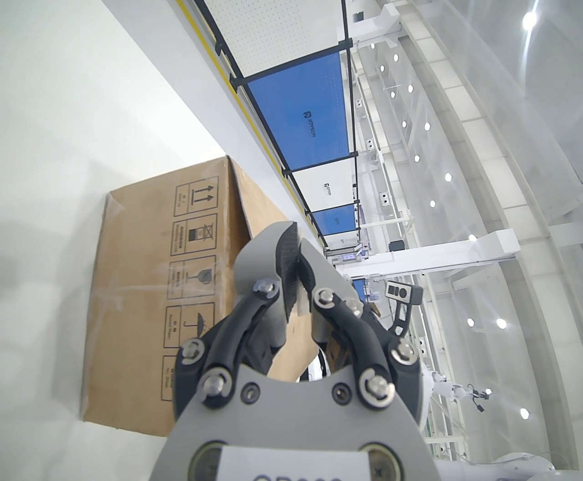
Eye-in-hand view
Estimate depth: point 375,7. Report lengths in metres.
Answer: 5.37 m
Depth to the brown cardboard box at 146,282, please. Report lengths in metres.
Answer: 0.19 m
Work out which of point 508,140 and point 473,368 is closer to the camera.
Answer: point 508,140
